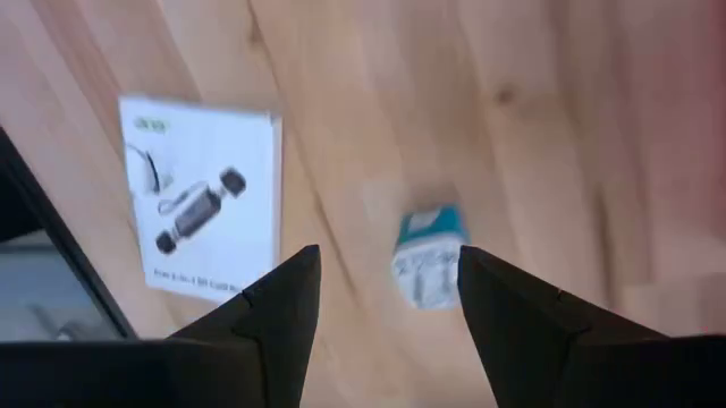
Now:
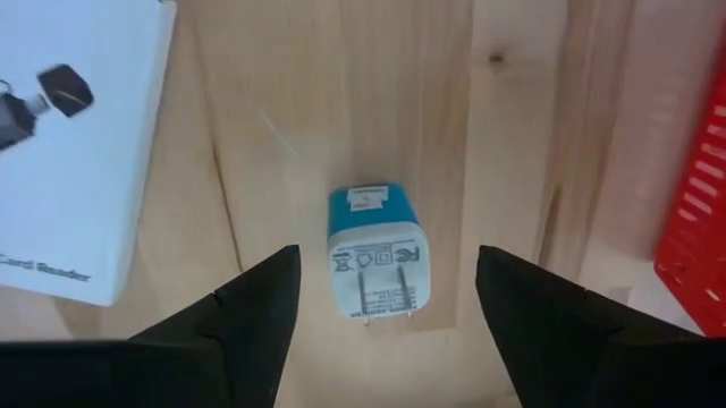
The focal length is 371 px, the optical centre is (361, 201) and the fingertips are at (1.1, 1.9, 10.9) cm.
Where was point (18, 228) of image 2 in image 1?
[216, 265]
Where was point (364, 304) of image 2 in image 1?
[423, 297]
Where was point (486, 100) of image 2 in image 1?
[504, 130]
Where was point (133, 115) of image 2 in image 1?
[267, 189]
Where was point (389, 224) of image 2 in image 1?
[432, 235]
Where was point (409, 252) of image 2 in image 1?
[448, 255]
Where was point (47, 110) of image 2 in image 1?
[225, 194]
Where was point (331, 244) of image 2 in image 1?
[394, 254]
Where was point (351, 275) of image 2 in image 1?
[411, 277]
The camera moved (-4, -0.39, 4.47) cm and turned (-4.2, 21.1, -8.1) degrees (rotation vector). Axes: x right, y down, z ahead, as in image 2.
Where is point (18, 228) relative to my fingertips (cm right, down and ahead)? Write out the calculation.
Same point in image 1: (216, 265)
Lens distortion: small
Corrected for the turn = (216, 265) rotated by (4.2, -21.1, 8.1) degrees = (16, 213)
Disparity in y = 213 - 228 = -15 px
Pixels from centre = 213 - 201 = 12 px
Depth = (focal length · move down - pixels from centre · move ahead) / disparity = (371 · (-0.39) - 12 · 4.47) / (-15) = (-144.69 - 53.64) / (-15) = -198.33 / (-15) = 13.2 cm
Right of the camera = (x - centre x) · depth / focal length = (18 - 361) · 13.2 / 371 = -12.2 cm
Down from the camera = (y - centre y) · depth / focal length = (228 - 201) · 13.2 / 371 = 1.0 cm
From the fingertips = (right, down, depth) - fingertips = (-12.2, 1.0, 13.2) - (1.1, 1.9, 10.9) = (-13.3, -0.9, 2.3) cm
Between the fingers? no
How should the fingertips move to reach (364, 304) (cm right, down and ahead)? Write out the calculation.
Same point in image 1: (423, 297)
Lens distortion: small
Corrected for the turn = (423, 297) rotated by (4.2, -21.1, 8.1) degrees = (273, 267)
Disparity in x = 273 - 364 = -91 px
Pixels from centre = 273 - 361 = -88 px
Depth = (focal length · move right - pixels from centre · move ahead) / disparity = (371 · (-4) - (-88) · 4.47) / (-91) = (-1484 - (-393.36)) / (-91) = -1090.64 / (-91) = 12.0 cm
Right of the camera = (x - centre x) · depth / focal length = (364 - 361) · 12.0 / 371 = 0.1 cm
Down from the camera = (y - centre y) · depth / focal length = (304 - 201) · 12.0 / 371 = 3.3 cm
From the fingertips = (right, down, depth) - fingertips = (0.1, 3.3, 12.0) - (1.1, 1.9, 10.9) = (-1.0, 1.4, 1.1) cm
Between the fingers? maybe
